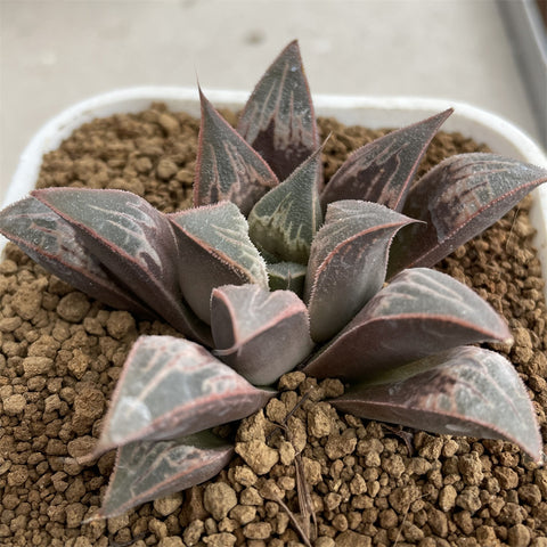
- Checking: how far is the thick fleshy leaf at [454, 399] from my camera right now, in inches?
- The thick fleshy leaf at [454, 399] sits about 6.0 in away.
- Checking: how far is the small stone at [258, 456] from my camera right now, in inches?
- The small stone at [258, 456] sits about 6.4 in away.
